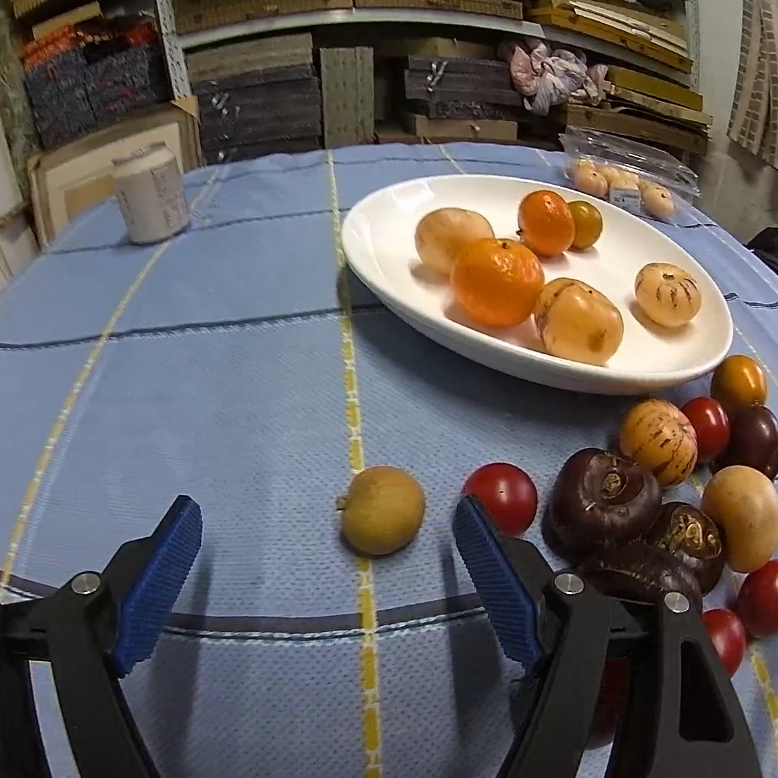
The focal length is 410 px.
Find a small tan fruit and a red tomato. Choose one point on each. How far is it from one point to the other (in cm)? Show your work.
Small tan fruit: pixel (381, 518), depth ≈ 12.0 cm
Red tomato: pixel (502, 495), depth ≈ 11.8 cm
Offset across the image ≈ 3.9 cm
Depth offset = 12.0 − 11.8 = 0.2 cm
Straight-line distance = √(offset across the image² + depth offset²) = √(3.9² + 0.2²) = 3.9 cm
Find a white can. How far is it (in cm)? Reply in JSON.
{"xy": [147, 193], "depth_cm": 30.6}
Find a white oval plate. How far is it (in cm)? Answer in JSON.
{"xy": [494, 345], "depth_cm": 14.4}
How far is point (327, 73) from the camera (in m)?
0.98
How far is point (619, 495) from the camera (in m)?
0.11
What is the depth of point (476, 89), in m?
0.96
